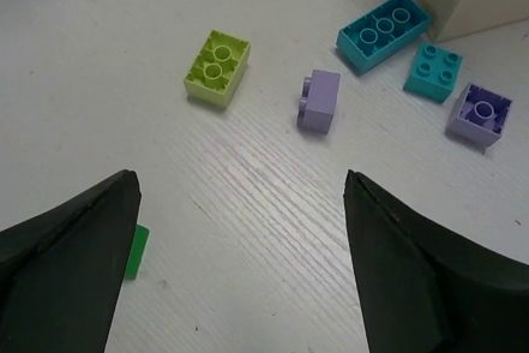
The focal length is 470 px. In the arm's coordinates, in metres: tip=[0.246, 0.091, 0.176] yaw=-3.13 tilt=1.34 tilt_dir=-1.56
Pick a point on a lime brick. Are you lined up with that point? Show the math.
Lime brick: at (220, 67)
Spot straight below the gripper: (246, 270)
Error right in the image ≈ -0.021 m
Error up in the image ≈ 0.135 m
Image right, in the arm's axes = (cos(yaw), sin(yaw)) = (cos(-3.13), sin(-3.13)) = (-1.000, -0.012)
Image up, in the arm's axes = (-sin(yaw), cos(yaw)) = (0.012, -1.000)
Move = error right × image right + error up × image up = -0.021 × (-1.000, -0.012) + 0.135 × (0.012, -1.000) = (0.023, -0.135) m
New position = tip + move = (0.246, 0.091) + (0.023, -0.135) = (0.269, -0.044) m
Length of the move = √(0.023² + (-0.135)²) = 0.137 m
Lined up (within 0.02 m)? 0.137 ≥ 0.02, so no
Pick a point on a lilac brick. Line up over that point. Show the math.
Lilac brick: at (319, 99)
Spot straight below the gripper: (246, 270)
Error right in the image ≈ 0.046 m
Error up in the image ≈ 0.105 m
Image right, in the arm's axes = (cos(yaw), sin(yaw)) = (cos(-3.13), sin(-3.13)) = (-1.000, -0.012)
Image up, in the arm's axes = (-sin(yaw), cos(yaw)) = (0.012, -1.000)
Move = error right × image right + error up × image up = 0.046 × (-1.000, -0.012) + 0.105 × (0.012, -1.000) = (-0.045, -0.106) m
New position = tip + move = (0.246, 0.091) + (-0.045, -0.106) = (0.201, -0.015) m
Length of the move = √((-0.045)² + (-0.106)²) = 0.115 m
Lined up before moving (within 0.02 m)? 0.115 ≥ 0.02, so no
